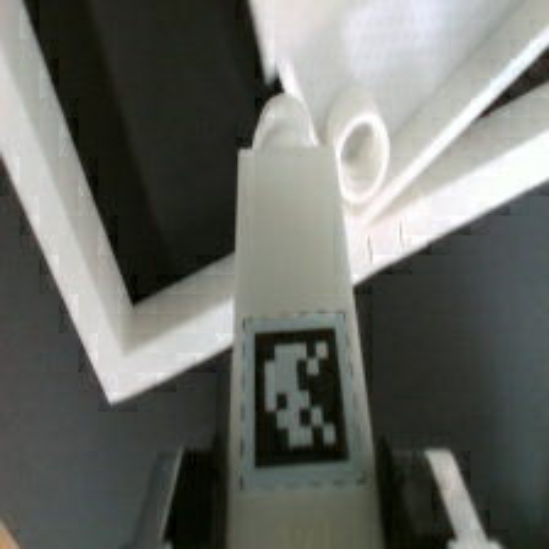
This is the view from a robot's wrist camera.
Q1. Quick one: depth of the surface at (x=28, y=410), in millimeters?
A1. 301 millimeters

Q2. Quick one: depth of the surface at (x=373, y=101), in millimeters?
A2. 238 millimeters

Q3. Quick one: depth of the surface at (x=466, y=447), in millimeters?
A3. 364 millimeters

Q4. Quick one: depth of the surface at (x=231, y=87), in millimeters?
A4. 235 millimeters

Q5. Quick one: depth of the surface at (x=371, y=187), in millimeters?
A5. 238 millimeters

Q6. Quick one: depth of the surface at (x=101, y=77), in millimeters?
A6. 226 millimeters

